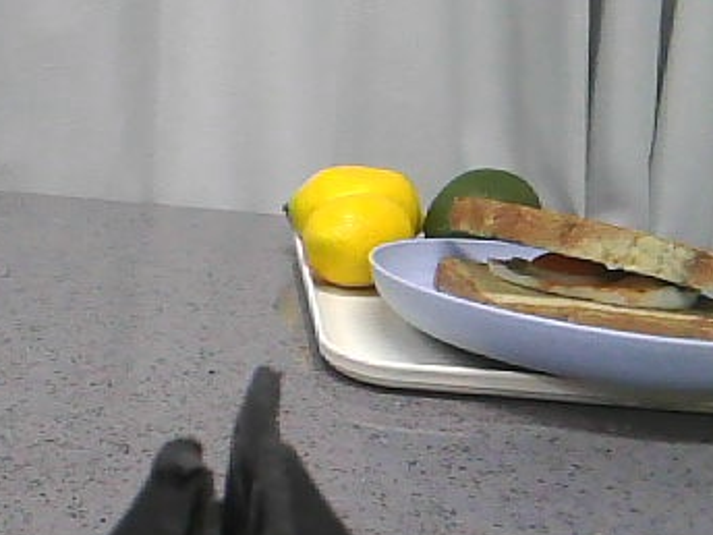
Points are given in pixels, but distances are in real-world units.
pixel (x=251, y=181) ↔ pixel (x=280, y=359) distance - 32 cm
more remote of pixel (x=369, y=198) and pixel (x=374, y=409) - Pixel (x=369, y=198)
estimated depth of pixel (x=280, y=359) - 49 cm
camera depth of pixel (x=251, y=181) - 79 cm
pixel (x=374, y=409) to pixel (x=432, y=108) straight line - 40 cm
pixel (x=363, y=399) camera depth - 45 cm
